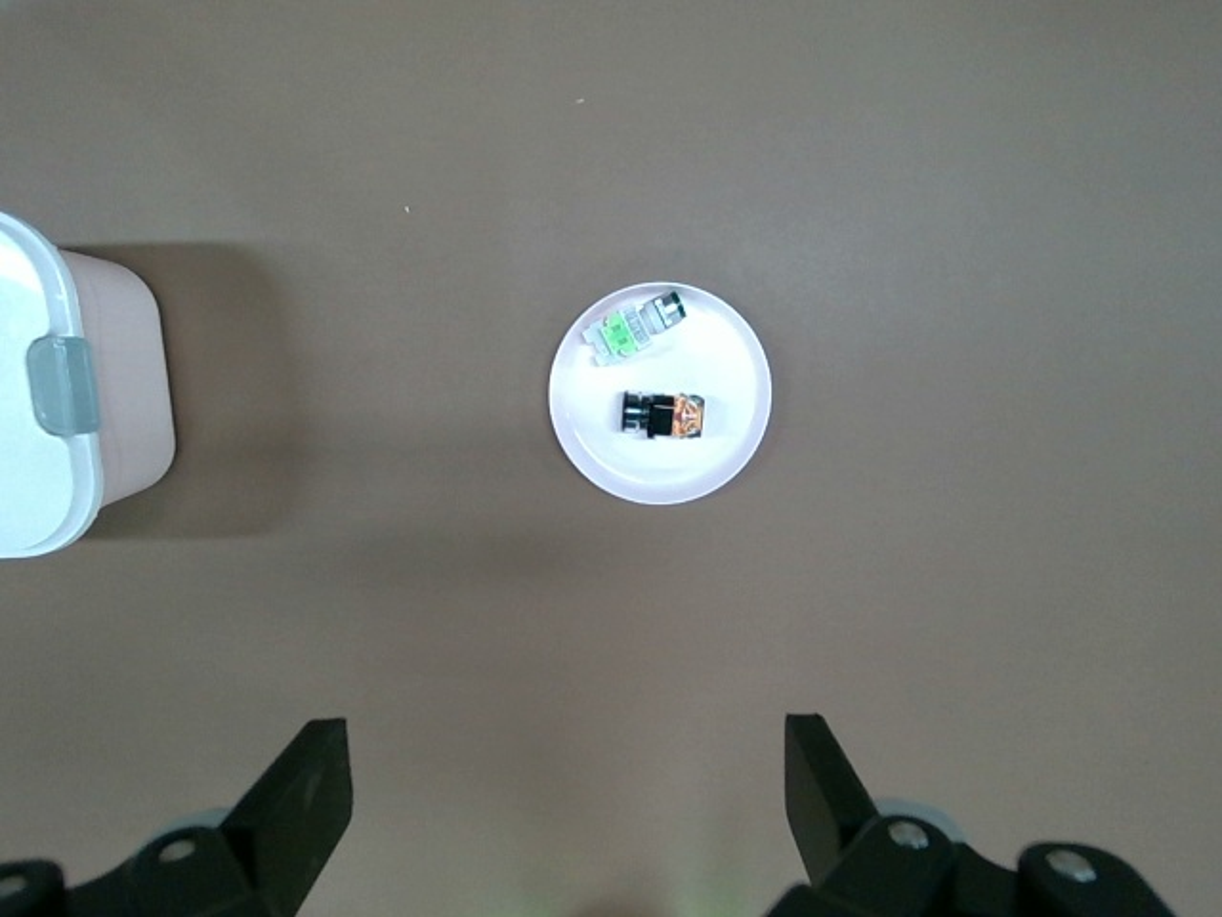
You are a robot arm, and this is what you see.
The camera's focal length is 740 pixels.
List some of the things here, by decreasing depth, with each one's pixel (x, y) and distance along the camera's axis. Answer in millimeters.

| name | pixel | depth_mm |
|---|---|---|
| white plate | [715, 354] | 623 |
| white plastic container | [86, 425] | 499 |

